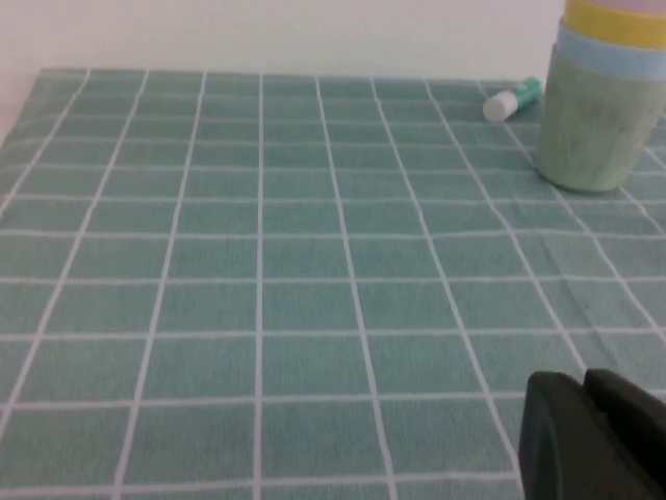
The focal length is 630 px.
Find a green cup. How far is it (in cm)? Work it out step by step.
Location: (599, 120)
Edges: (544, 115), (644, 143)
Apparent span = √((644 - 544)² + (143 - 115)²) = 104 px
Physical span ≈ 6.3 cm
Depth = focal length · physical span / apparent span = 630 · 6.3 / 104 = 38.2 cm
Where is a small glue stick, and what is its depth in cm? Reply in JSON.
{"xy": [512, 99], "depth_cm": 51.3}
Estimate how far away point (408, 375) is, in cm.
27.5
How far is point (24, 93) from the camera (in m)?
0.566
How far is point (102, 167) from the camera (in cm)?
41.0
